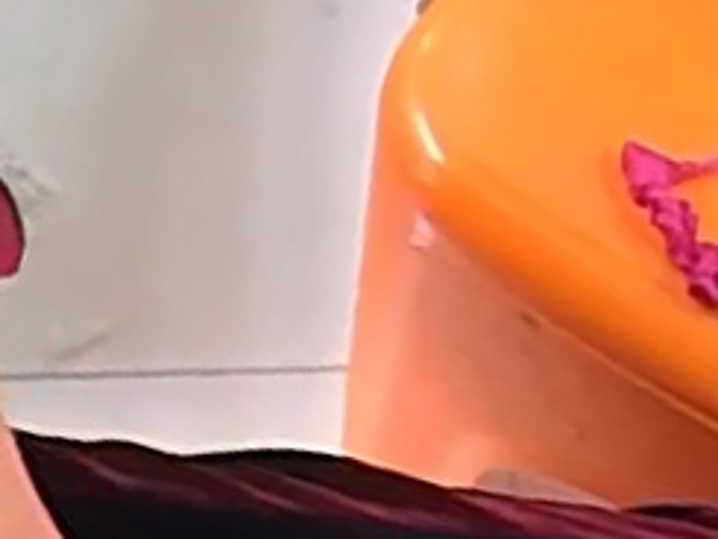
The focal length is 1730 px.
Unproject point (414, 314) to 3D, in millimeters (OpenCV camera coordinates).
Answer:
(18, 15, 557)

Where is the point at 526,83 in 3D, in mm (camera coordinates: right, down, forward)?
(53, -59, 547)

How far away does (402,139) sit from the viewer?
1.783 ft

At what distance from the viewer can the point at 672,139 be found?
20.63 inches

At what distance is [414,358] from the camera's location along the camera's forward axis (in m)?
0.563

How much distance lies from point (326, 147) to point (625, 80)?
0.409 m

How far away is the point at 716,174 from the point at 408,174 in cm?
9.5

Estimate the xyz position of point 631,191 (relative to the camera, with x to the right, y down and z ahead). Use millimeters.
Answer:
(80, -23, 503)

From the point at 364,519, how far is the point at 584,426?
0.605ft

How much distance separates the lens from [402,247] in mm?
546

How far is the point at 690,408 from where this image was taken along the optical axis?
495mm

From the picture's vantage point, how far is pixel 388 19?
0.958m

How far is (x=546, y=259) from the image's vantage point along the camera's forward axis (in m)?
0.511

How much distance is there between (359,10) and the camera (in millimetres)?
961

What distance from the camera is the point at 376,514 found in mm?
355

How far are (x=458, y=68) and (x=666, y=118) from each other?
7.3 cm
